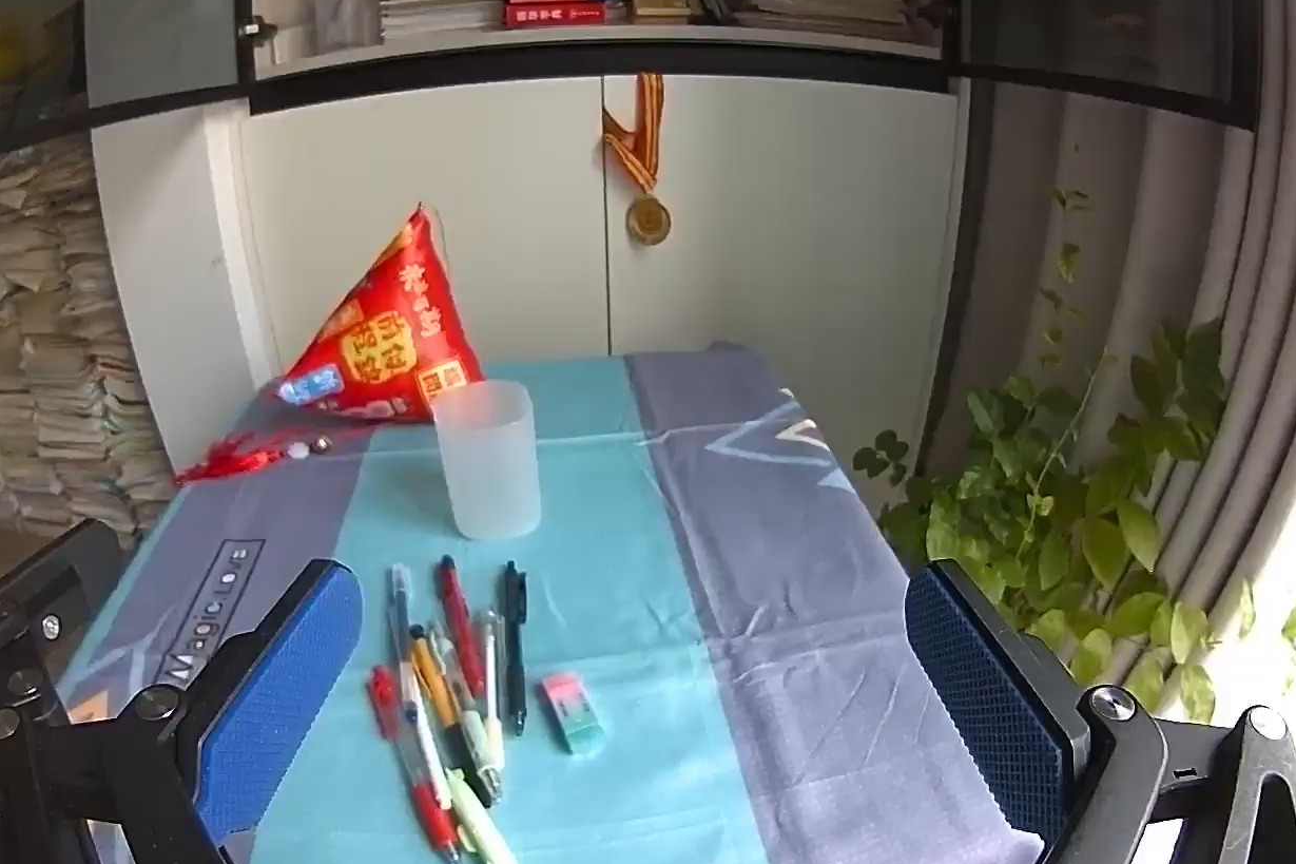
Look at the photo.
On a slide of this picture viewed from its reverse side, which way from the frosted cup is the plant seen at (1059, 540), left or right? left
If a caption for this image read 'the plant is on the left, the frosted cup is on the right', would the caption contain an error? yes
